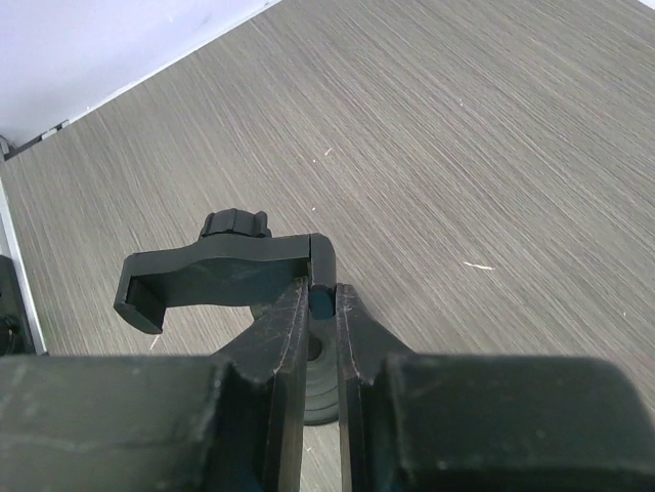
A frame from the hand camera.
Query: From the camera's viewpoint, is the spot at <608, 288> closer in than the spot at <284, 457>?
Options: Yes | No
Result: No
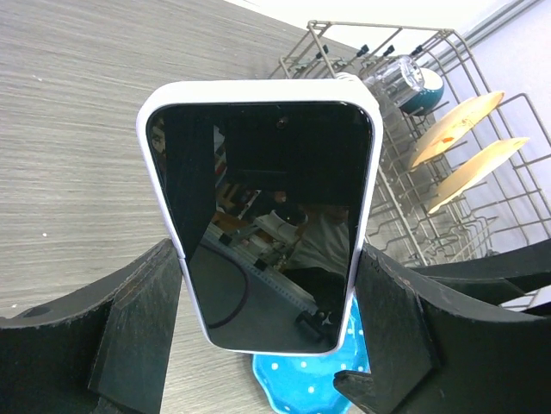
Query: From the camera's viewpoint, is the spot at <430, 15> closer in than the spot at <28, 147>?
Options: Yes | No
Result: No
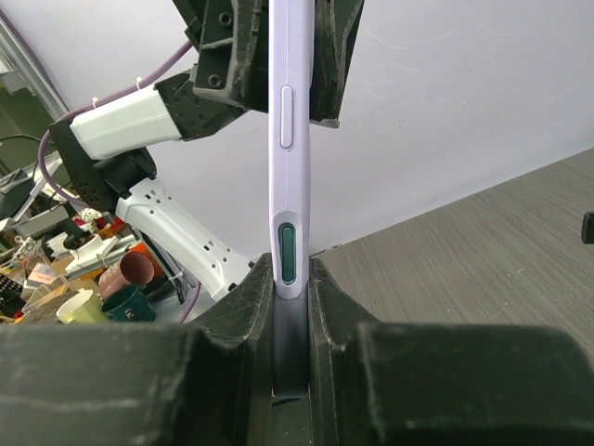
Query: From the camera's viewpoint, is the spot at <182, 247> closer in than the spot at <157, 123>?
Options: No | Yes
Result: No
